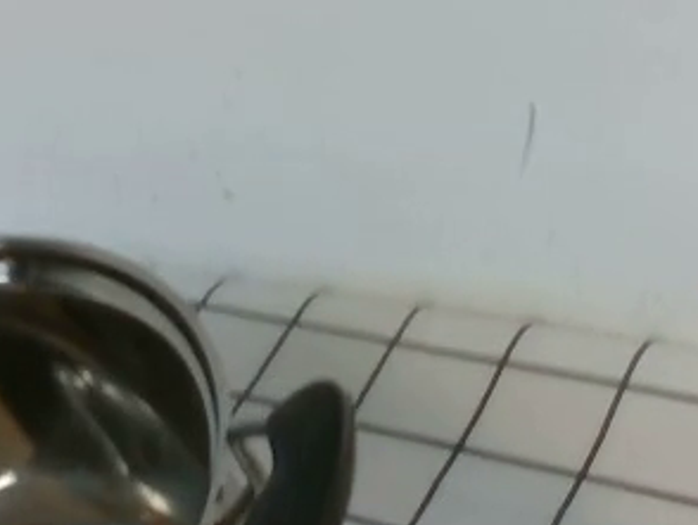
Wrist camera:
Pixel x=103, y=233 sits 666 millimetres from the camera.
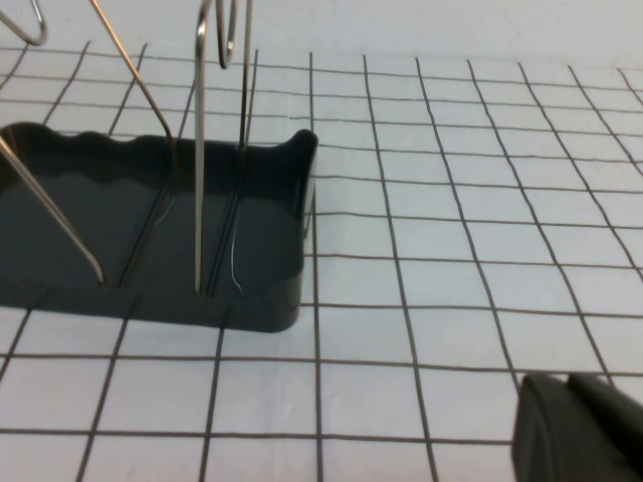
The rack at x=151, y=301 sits 304 millimetres from the camera.
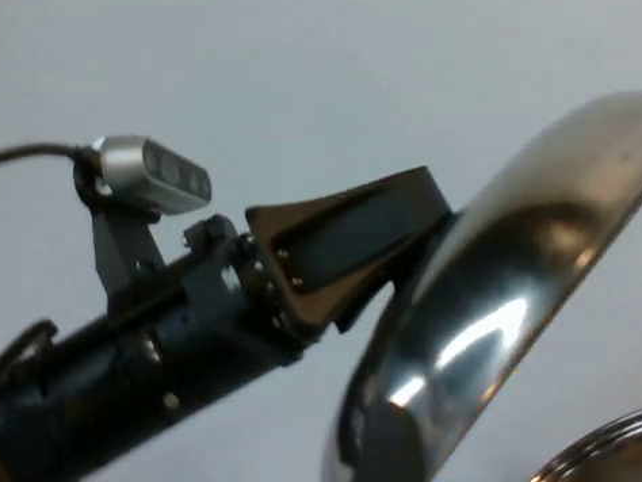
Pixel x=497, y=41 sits 656 millimetres from the camera.
